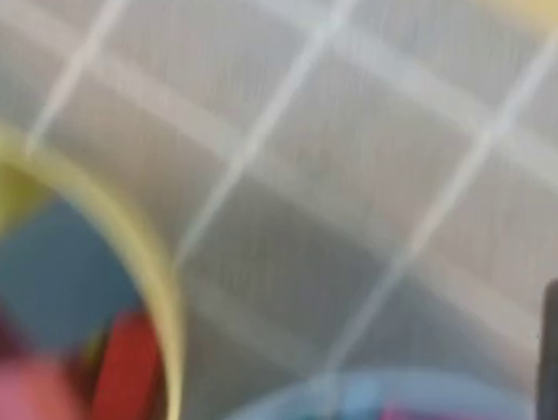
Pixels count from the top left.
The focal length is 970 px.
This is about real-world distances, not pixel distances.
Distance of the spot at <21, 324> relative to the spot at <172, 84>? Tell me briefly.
Estimated: 68 mm.

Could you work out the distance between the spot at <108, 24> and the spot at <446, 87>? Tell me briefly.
Around 86 mm.

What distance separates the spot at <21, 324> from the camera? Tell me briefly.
Roughly 234 mm from the viewpoint.

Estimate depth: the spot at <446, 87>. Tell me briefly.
It's roughly 232 mm from the lens.

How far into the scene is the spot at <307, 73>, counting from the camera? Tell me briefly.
238 mm or so.

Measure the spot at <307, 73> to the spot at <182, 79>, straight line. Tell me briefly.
About 32 mm apart.

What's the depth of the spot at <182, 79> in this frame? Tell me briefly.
The depth is 246 mm.

